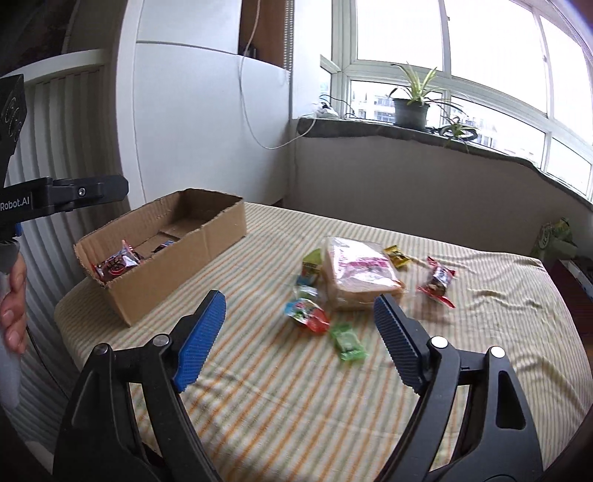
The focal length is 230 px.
<question>Along the viewing direction, how far away is the box at (167, 260)?</question>
<answer>22.9 cm.</answer>
<question>Compute the depth of the potted plant at (410, 102) in camera coordinates.</question>
<answer>64.2 cm.</answer>
<question>depth check: the yellow packet at (397, 256) vs the bagged sandwich at (358, 276), which is farther</question>
<answer>The yellow packet.</answer>
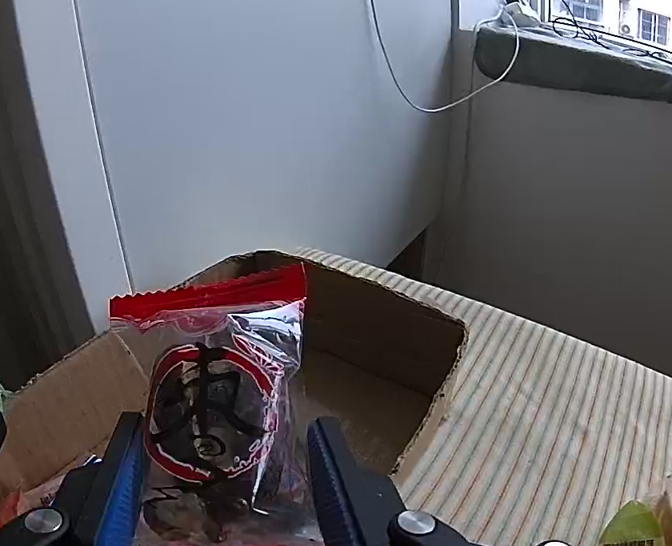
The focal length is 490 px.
<question>Along the viewing direction, how far away is the surface at (86, 425)?</question>
<answer>24.5 cm.</answer>
<question>Compute the depth of the striped table at (581, 422) in camera coordinates.</question>
<answer>28.7 cm.</answer>
<question>depth check: the surface at (491, 93) vs the surface at (362, 131), which is farther</question>
<answer>The surface at (491, 93).</answer>
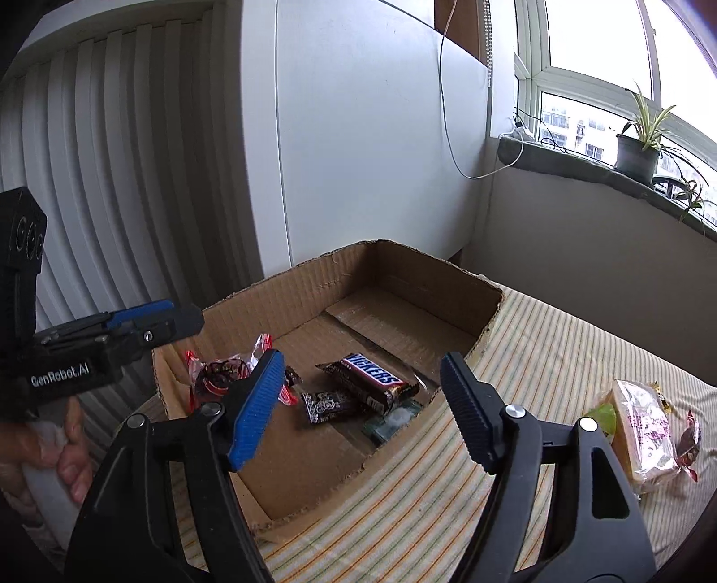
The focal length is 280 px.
<question>Along the viewing direction, how far away is the surface at (425, 401)?</question>
<answer>19.6 cm.</answer>
<question>Compute the depth of the surface at (367, 406) in camera coordinates.</question>
<answer>18.9 cm.</answer>
<question>depth check: the surface at (490, 143) vs the striped cloth at (538, 359), which is farther</question>
<answer>The surface at (490, 143).</answer>
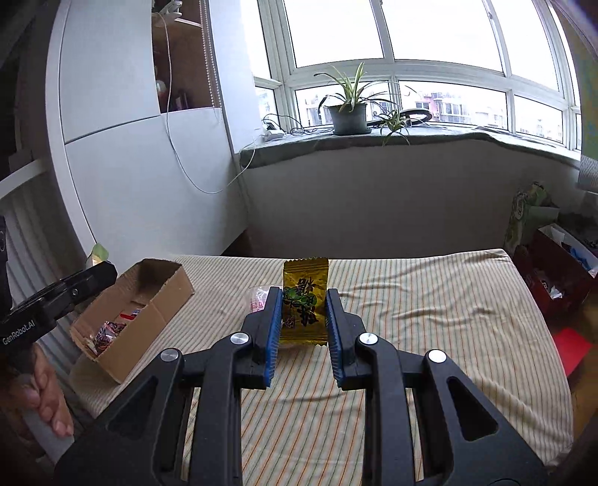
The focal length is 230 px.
<question>Along the viewing direction, how far away is the striped bedsheet at (430, 318)?</question>
<answer>27.2 cm.</answer>
<question>Compute the depth of the potted plant at (350, 112) in camera coordinates.</question>
<answer>71.5 cm.</answer>
<question>depth check: the surface at (195, 119) vs the yellow candy packet at (305, 301), which is farther</question>
<answer>The surface at (195, 119).</answer>
